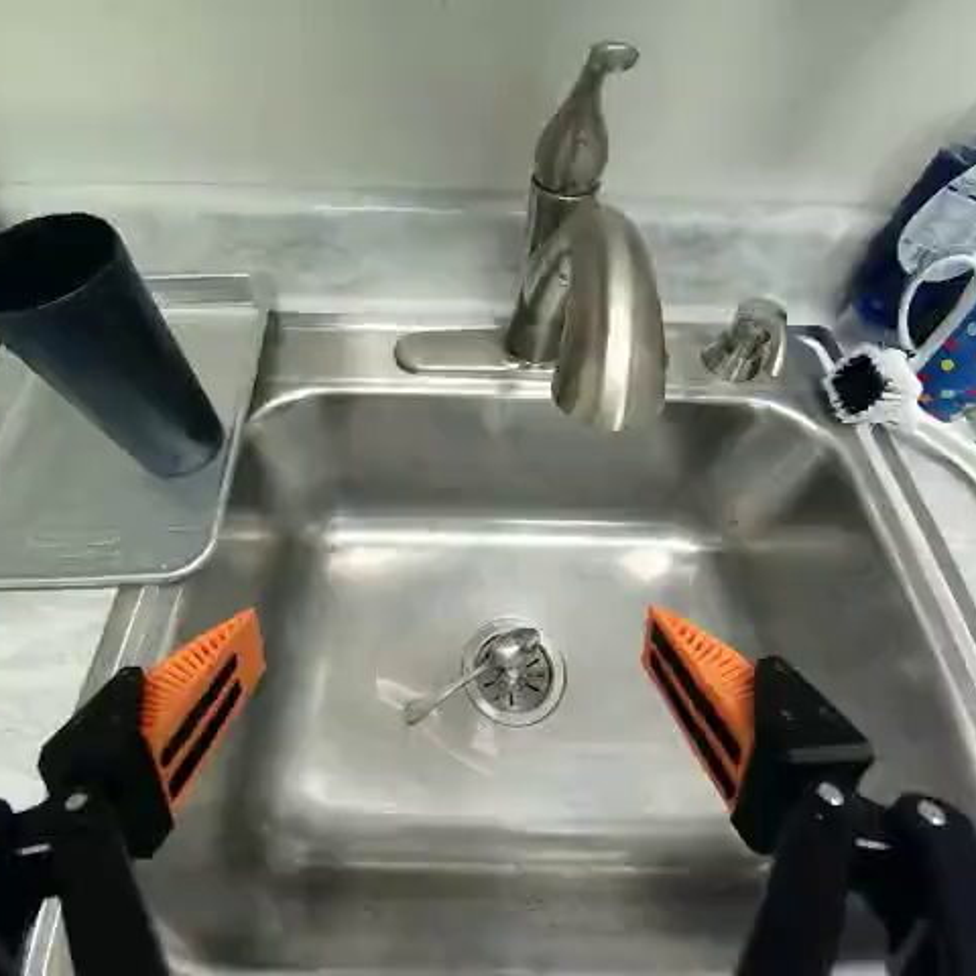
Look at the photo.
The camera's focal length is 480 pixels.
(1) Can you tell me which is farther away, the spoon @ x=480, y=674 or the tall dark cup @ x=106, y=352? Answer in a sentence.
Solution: Of the pair the spoon @ x=480, y=674 and the tall dark cup @ x=106, y=352, the one farther out is the spoon.
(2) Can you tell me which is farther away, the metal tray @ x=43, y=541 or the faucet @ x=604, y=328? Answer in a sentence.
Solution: Of the pair the metal tray @ x=43, y=541 and the faucet @ x=604, y=328, the one farther out is the metal tray.
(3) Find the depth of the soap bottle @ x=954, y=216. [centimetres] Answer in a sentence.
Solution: Seen from the camera, the soap bottle @ x=954, y=216 lies at a depth of 36.8 cm.
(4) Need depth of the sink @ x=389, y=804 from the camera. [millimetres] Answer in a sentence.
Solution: The estimated depth of the sink @ x=389, y=804 from the camera is 450 mm.
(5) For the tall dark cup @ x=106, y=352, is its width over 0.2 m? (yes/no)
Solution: No
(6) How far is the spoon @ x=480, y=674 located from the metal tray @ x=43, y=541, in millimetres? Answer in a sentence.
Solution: The estimated distance from the metal tray @ x=43, y=541 to the spoon @ x=480, y=674 is 391 mm.
